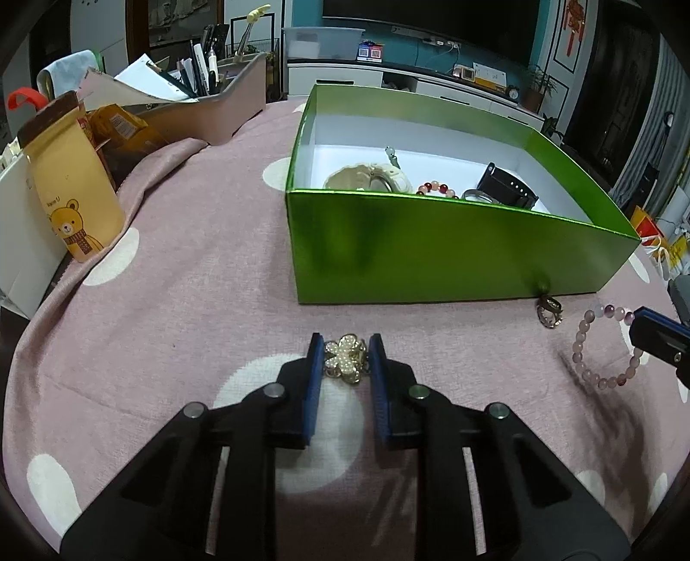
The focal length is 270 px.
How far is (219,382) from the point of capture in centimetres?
11.3

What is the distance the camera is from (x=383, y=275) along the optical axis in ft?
0.419

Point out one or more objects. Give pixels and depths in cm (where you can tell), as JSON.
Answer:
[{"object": "pink desk organizer", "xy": [216, 108], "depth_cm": 23.7}, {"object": "green box", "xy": [431, 250], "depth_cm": 11.5}, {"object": "gold flower brooch", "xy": [347, 360], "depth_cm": 11.9}, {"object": "yellow bear bottle", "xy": [71, 190]}]

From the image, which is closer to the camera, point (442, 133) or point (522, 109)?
point (442, 133)

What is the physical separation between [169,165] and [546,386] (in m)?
0.372

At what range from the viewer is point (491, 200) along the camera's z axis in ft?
0.741

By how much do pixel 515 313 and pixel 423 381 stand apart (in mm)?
85

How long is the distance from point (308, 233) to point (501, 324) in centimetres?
13.0

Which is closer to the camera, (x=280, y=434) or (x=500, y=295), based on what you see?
(x=280, y=434)

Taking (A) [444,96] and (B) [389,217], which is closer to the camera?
(B) [389,217]

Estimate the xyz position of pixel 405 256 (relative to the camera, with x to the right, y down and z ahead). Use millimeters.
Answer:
(27, -7, 117)

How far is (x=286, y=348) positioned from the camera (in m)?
0.128

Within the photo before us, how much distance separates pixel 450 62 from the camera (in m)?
1.437

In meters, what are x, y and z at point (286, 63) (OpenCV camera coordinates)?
(-0.366, -1.306, 1.240)

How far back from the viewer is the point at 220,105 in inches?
9.37

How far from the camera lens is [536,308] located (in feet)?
0.507

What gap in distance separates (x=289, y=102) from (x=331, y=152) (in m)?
0.220

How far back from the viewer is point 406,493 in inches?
3.38
